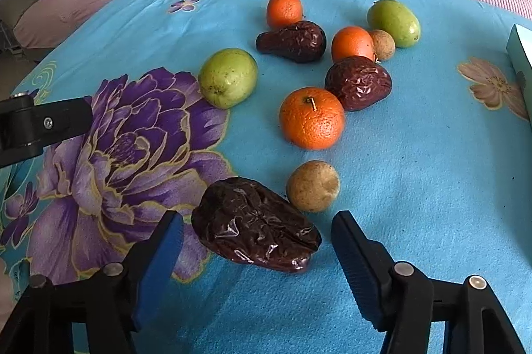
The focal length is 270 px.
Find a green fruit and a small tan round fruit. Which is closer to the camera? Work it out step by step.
Green fruit: at (228, 78), depth ≈ 16.5 cm
Small tan round fruit: at (313, 186), depth ≈ 11.8 cm
Depths: 11.8 < 16.5
Answer: small tan round fruit
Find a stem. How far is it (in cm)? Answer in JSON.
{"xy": [312, 103], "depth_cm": 13.8}
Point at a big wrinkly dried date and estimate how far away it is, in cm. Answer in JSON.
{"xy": [257, 226], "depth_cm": 10.5}
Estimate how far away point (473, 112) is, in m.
0.147
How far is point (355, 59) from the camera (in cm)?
15.0
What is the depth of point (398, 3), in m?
0.189
